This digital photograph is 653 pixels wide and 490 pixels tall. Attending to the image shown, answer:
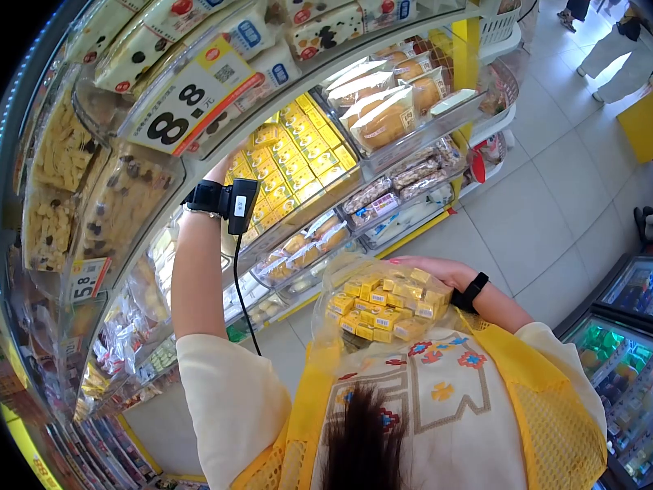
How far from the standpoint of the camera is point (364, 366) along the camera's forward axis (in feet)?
0.896

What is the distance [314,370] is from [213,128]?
28.9 centimetres

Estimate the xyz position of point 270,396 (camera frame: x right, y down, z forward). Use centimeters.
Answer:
(-7.1, 17.8, 25.5)

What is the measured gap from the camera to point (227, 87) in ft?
0.470

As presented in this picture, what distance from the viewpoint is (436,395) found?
190 mm

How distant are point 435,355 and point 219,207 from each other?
30.8cm

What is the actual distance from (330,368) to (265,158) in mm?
328

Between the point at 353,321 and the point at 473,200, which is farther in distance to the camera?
the point at 473,200

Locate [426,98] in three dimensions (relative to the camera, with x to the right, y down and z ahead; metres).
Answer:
(0.157, -0.245, 0.338)

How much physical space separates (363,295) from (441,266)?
0.143 m

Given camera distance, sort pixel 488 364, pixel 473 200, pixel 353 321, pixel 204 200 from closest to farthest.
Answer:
pixel 488 364, pixel 204 200, pixel 353 321, pixel 473 200

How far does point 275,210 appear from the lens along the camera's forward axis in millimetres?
375

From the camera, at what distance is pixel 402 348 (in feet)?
0.987

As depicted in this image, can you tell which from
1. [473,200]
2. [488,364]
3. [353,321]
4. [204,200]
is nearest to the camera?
[488,364]

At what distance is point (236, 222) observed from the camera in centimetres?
29.5

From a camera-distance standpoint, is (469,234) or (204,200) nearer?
(204,200)

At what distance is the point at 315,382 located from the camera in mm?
262

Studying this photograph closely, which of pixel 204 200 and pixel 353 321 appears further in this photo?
pixel 353 321

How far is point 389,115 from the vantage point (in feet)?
0.870

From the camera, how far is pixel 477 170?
0.640 meters

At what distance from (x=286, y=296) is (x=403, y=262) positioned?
535mm

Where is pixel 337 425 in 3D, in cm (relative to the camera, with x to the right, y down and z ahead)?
(0.6, 16.2, 18.4)

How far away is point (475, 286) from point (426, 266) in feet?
0.296
